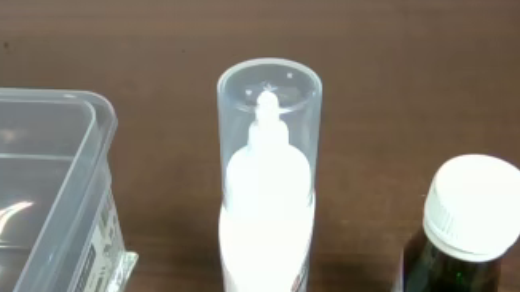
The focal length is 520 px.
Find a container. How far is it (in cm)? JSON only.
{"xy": [267, 88], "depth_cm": 14.9}
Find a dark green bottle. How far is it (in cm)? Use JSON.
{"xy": [479, 200], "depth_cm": 15.5}
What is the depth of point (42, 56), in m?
0.444
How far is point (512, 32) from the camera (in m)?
0.455
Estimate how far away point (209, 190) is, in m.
0.323
